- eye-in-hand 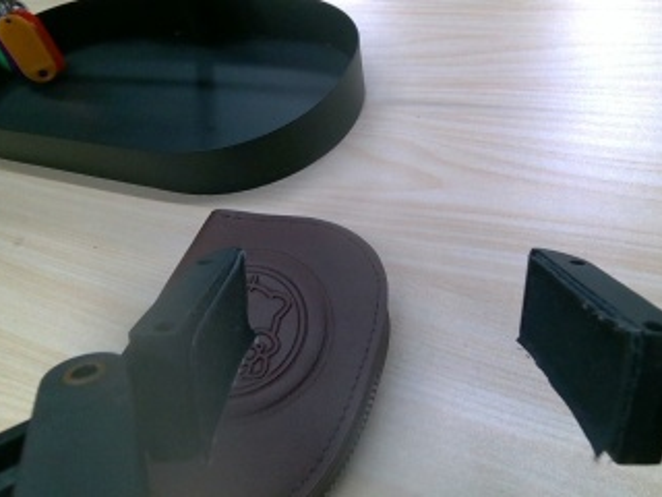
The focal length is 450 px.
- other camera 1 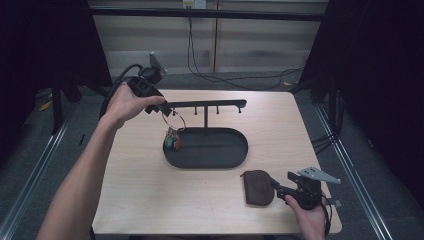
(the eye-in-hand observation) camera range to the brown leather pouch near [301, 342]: 147 millimetres
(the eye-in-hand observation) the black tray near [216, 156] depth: 217 millimetres
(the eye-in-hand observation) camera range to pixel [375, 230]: 204 millimetres
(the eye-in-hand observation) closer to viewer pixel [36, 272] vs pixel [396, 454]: pixel [396, 454]
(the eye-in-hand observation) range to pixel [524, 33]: 278 millimetres
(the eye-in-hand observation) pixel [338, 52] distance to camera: 292 millimetres
